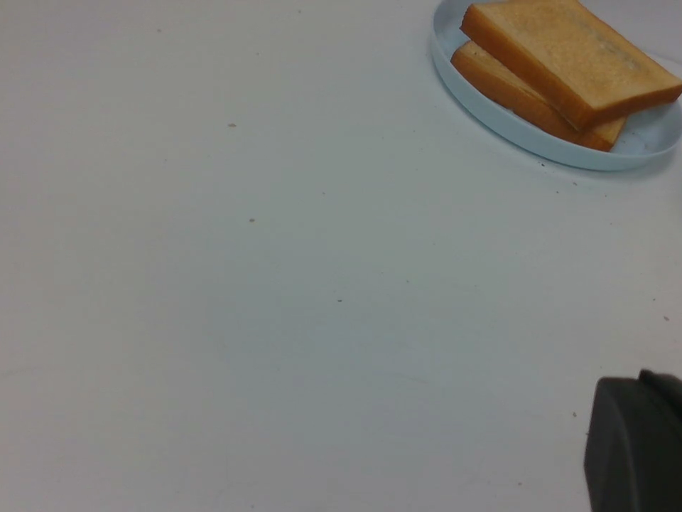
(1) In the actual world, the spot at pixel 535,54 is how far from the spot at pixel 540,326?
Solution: Straight line: 18.6 cm.
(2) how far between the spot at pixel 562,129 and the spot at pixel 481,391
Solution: Best guess: 20.1 cm.
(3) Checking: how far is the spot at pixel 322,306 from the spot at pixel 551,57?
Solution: It comes to 23.4 cm.
